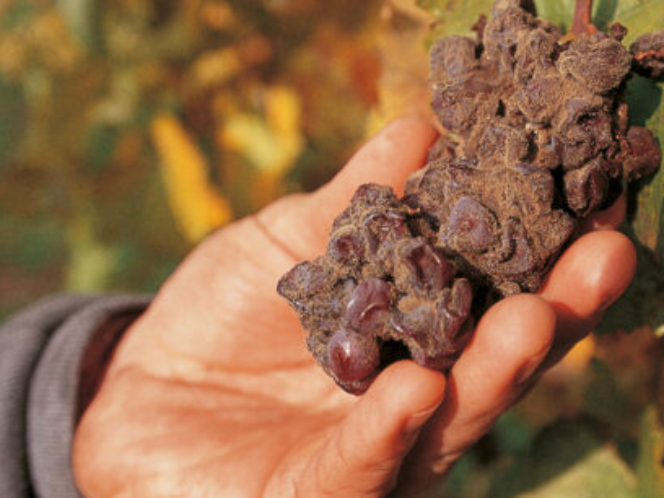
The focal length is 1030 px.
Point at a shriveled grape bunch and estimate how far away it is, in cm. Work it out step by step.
Pixel: (480, 192)
Edge pixels: (324, 368), (624, 30)
Span in pixels = sqrt((624 - 324)**2 + (368 - 30)**2) = 452 px
Real span ~ 10.5 cm
Distance = focal length * real span / span in pixels = 1030 * 10.5 / 452 = 23.9 cm
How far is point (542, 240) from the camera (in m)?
0.236
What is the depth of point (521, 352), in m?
0.219
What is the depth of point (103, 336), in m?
0.362
